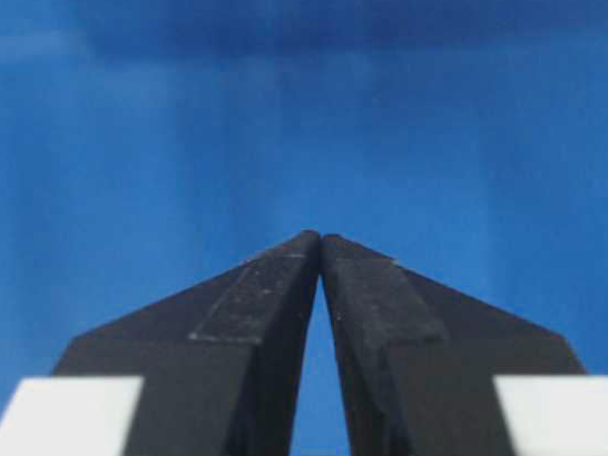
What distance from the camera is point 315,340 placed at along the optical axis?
0.919 feet

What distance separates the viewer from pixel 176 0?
0.272m

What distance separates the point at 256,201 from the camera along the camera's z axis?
277 millimetres

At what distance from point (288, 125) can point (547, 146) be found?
9.9 centimetres

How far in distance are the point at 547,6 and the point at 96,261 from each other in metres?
0.197

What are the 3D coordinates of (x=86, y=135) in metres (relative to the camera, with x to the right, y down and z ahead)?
(-0.083, -0.035, 0.275)

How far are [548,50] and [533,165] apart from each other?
0.043 metres

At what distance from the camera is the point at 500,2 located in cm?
27.1

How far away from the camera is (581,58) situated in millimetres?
272

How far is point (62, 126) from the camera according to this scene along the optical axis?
0.903 ft

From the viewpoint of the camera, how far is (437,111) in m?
0.274

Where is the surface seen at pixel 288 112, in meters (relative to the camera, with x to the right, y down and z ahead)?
(-0.006, -0.044, 0.274)

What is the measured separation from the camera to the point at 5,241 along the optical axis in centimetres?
27.9

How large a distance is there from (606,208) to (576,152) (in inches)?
0.96

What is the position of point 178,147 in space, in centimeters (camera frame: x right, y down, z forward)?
(-4.8, -3.1, 27.6)

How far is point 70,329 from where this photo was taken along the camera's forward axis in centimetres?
28.2

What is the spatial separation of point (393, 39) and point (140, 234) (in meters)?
0.121

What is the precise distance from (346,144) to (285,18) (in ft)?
0.172
